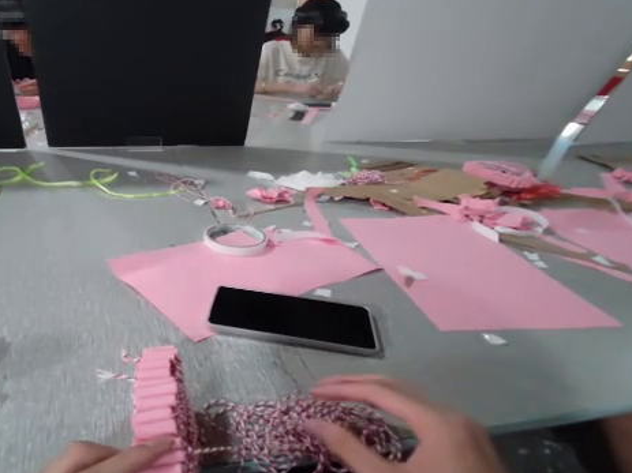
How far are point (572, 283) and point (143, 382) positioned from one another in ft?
2.011

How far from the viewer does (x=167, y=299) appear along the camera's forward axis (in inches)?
17.77

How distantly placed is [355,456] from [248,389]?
124 millimetres

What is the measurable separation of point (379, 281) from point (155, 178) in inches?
19.11

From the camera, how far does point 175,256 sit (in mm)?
542

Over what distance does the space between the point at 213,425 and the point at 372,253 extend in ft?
1.289

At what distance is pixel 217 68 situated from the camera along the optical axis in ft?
2.918

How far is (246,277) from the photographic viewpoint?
52.5 centimetres

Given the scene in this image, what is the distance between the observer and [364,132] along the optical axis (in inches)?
52.58

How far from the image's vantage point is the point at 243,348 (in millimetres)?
414

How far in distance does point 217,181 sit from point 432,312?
48.7 cm

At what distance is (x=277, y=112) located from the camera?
1577 millimetres

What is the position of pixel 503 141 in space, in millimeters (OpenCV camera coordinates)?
(531, -382, 1512)

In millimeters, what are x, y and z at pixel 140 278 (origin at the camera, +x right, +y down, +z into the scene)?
(-207, 66, 479)

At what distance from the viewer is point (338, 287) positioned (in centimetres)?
55.0

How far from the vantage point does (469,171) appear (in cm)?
102.5

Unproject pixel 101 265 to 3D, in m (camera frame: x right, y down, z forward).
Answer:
(-0.265, 0.048, 0.490)
